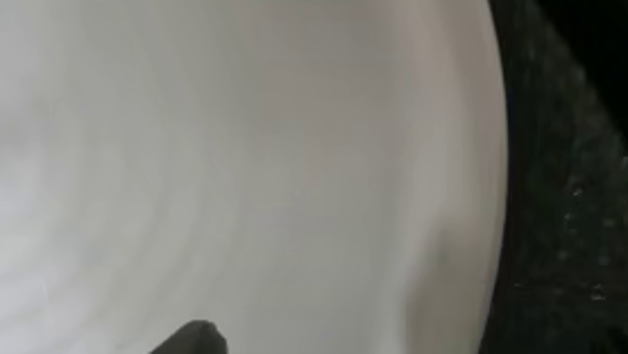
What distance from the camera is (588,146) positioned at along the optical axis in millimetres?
122

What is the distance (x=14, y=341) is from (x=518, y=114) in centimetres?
9.5

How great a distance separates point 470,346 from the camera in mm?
121

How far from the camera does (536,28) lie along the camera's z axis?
12.3 cm

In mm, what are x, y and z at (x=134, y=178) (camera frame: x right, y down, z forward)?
(-31, 0, 135)

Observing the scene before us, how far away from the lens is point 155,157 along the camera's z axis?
13.5 cm

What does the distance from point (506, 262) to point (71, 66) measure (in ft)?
0.279

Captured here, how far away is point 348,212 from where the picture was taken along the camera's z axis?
0.128m

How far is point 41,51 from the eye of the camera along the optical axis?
0.457 ft

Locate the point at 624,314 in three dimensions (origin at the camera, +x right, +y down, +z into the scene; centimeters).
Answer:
(5.2, 2.3, 12.0)

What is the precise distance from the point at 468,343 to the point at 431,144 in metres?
0.033

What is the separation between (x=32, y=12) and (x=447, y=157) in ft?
0.265

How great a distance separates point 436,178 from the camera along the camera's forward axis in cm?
12.3

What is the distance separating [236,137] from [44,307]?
0.044 metres

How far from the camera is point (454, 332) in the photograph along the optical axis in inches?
4.77

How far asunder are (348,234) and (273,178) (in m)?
0.016

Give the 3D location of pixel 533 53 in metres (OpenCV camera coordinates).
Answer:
(0.038, -0.021, 0.124)

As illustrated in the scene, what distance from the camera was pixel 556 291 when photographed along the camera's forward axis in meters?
0.123
